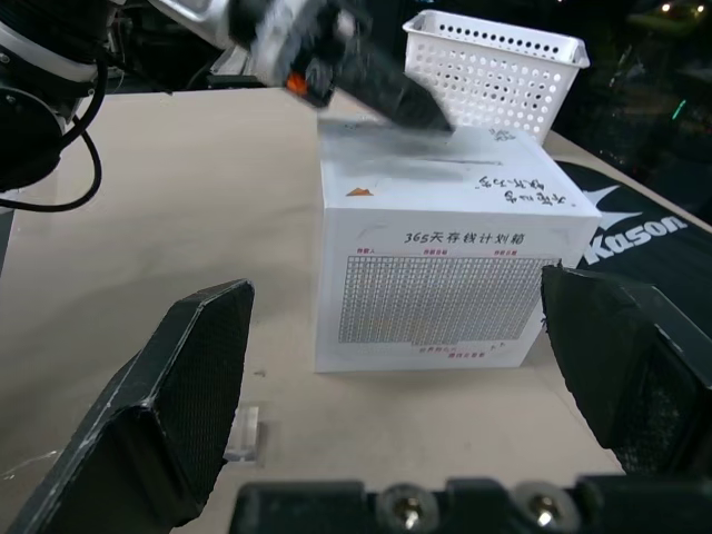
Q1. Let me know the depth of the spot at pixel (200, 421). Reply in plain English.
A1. The distance from the camera to the spot at pixel (200, 421) is 71 millimeters.

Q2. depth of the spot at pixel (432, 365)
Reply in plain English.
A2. The camera depth at the spot at pixel (432, 365) is 325 millimeters.

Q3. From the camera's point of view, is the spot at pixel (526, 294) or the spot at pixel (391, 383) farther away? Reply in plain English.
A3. Seen from the camera, of the spot at pixel (391, 383) and the spot at pixel (526, 294) the further one is the spot at pixel (391, 383).

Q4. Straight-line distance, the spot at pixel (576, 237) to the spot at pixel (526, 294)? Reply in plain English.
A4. A string stretched from the spot at pixel (576, 237) to the spot at pixel (526, 294) would measure 47 millimeters.

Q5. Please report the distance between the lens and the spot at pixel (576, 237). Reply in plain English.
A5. The spot at pixel (576, 237) appears at a camera distance of 252 millimeters.

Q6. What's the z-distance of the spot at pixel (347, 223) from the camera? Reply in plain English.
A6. In camera coordinates, the spot at pixel (347, 223) has a depth of 232 millimeters.

